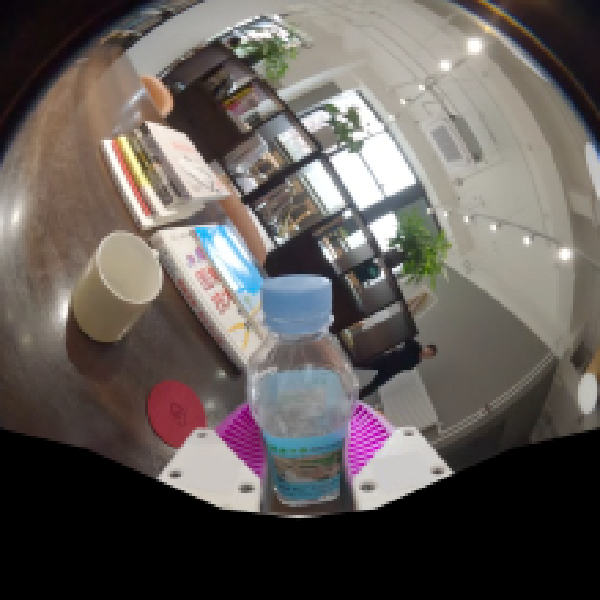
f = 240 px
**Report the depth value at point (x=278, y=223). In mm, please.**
approx. 1549 mm

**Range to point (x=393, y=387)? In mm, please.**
approx. 3394 mm

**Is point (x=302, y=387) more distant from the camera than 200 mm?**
no

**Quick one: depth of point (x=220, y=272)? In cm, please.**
approx. 42.3 cm

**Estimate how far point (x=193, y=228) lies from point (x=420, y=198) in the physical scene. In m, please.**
approx. 6.312 m

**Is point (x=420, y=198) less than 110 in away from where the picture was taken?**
no

